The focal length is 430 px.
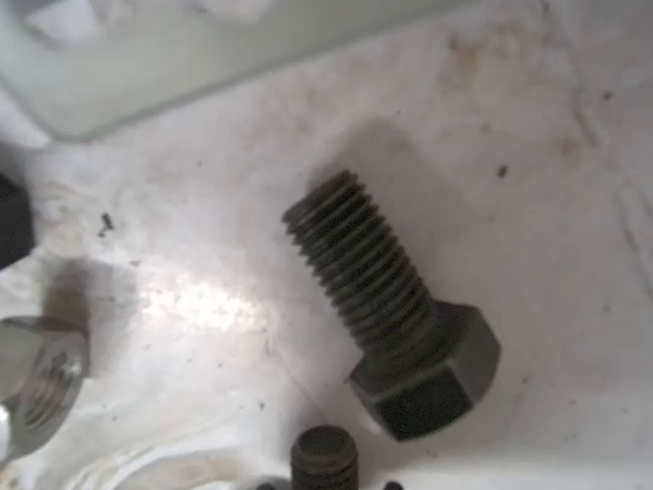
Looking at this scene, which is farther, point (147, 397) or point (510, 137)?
point (147, 397)

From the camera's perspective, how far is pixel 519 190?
76mm

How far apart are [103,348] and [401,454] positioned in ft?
0.24

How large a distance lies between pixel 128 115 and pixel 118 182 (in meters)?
0.01

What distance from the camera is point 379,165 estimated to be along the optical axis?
7.7 centimetres

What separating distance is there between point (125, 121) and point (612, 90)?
83 millimetres

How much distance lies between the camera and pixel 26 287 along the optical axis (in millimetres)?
93

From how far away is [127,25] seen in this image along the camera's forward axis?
73 millimetres

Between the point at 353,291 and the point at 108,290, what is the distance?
0.183ft

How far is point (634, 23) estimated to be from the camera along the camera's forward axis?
0.216 feet

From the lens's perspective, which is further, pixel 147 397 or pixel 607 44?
pixel 147 397

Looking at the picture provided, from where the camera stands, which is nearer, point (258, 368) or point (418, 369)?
point (418, 369)

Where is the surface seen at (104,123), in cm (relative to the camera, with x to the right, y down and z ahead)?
(-4.0, -2.1, 7.9)

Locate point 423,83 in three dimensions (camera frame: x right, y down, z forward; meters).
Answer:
(0.016, -0.025, 0.072)

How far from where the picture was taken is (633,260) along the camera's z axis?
78mm

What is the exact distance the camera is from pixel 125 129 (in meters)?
0.08

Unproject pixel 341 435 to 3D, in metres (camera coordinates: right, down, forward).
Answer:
(0.003, 0.036, 0.085)

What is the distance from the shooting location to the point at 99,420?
105 mm

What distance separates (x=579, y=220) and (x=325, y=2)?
0.06 metres

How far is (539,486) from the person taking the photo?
98 millimetres
